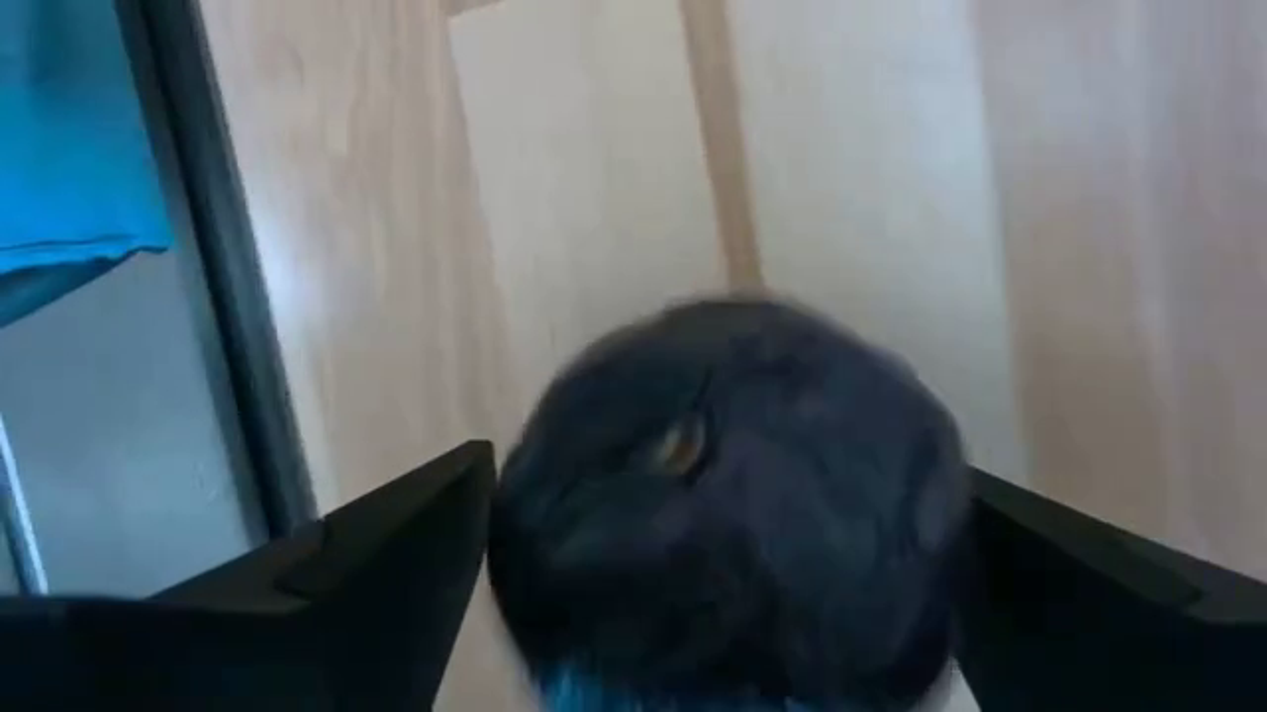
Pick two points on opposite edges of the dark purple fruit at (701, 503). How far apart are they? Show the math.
Actual size ≈ 5.8 cm
Opposite edges: (491, 503), (971, 503)
Apparent size = 971 − 491 = 480 px
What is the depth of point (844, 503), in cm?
7.0
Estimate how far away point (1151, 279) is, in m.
0.097
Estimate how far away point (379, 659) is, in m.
0.070
